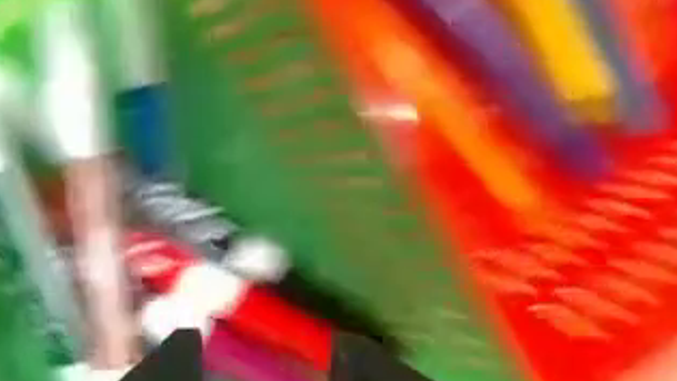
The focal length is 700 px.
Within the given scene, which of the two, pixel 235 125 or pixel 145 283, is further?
pixel 235 125

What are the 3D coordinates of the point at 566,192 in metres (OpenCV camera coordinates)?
(0.058, 0.001, 0.195)

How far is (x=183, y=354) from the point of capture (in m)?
0.09

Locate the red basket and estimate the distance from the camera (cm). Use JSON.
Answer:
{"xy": [534, 29], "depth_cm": 18.4}

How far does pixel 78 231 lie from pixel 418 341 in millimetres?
85

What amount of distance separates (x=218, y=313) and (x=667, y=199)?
114mm

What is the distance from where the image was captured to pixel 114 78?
0.494 ft

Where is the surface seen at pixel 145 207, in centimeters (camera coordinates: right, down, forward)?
(-4.3, 0.4, 15.0)

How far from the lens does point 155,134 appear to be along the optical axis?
152 millimetres

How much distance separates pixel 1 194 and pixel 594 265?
0.14m

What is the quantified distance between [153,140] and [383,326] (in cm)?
7.4

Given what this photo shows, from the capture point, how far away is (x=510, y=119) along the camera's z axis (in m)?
0.19

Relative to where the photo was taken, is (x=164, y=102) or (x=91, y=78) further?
(x=164, y=102)

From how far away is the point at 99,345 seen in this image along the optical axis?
0.475 ft

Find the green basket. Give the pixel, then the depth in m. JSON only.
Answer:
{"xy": [69, 177], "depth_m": 0.140}

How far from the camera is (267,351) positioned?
15.9cm

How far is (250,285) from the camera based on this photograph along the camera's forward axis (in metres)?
0.16

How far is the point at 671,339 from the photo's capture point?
0.15m

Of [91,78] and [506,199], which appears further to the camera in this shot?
[506,199]
